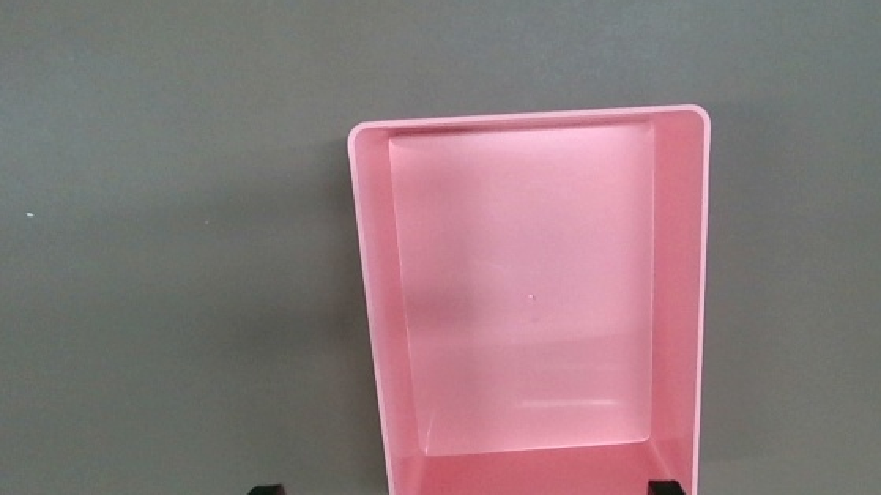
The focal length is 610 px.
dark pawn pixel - not in this picture
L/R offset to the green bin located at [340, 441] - not found
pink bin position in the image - [536, 489]
